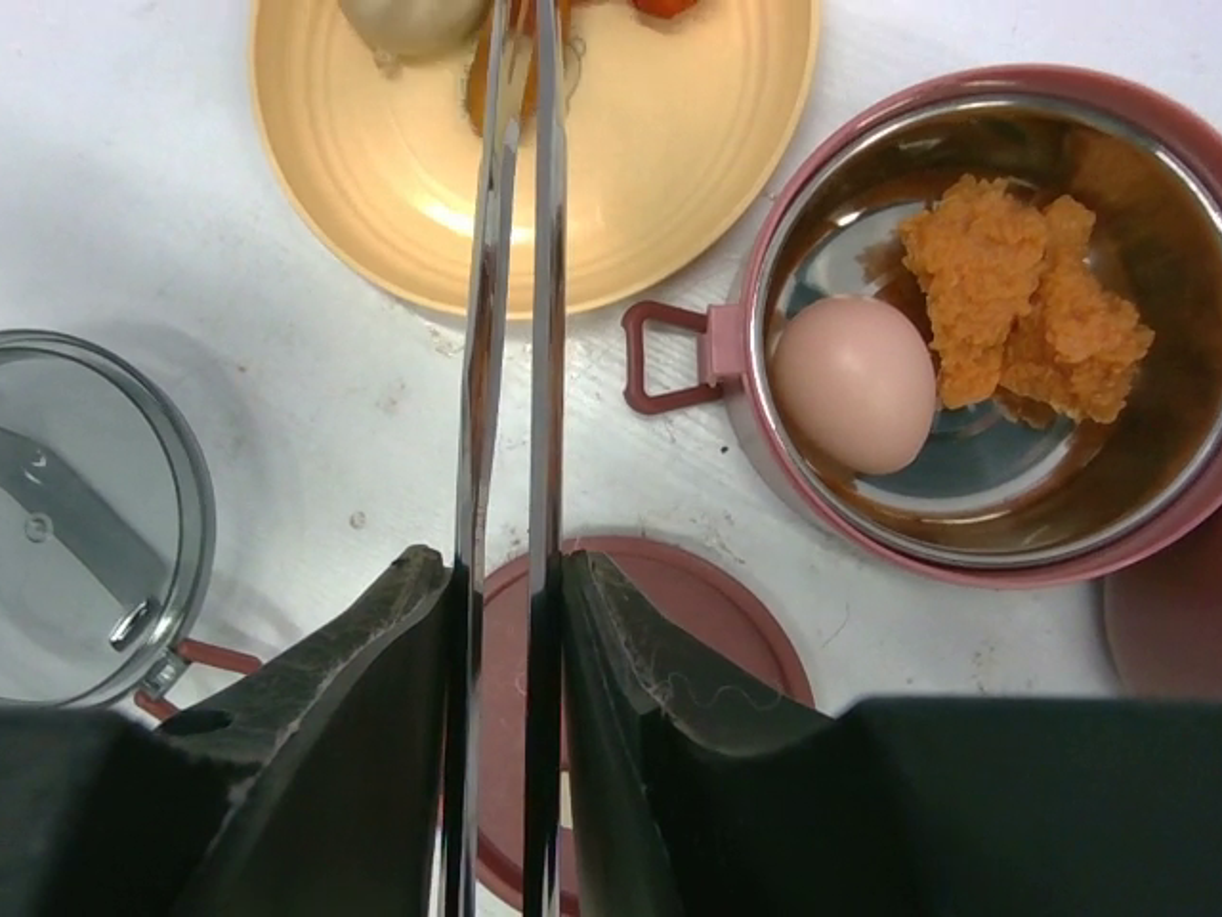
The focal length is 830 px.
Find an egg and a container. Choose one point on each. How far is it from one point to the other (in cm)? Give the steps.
Egg: pixel (854, 371), depth ≈ 25.4 cm
Container: pixel (1022, 507), depth ≈ 27.4 cm
Difference across the image ≈ 7.7 cm
Depth difference = 27.4 − 25.4 = 2.0 cm
Straight-line distance = √(difference across the image² + depth difference²) = √(7.7² + 2.0²) = 8.0 cm
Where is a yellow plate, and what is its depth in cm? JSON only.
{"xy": [690, 86], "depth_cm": 29.8}
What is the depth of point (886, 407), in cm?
25.4
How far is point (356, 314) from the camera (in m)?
0.324
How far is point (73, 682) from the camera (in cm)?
34.4
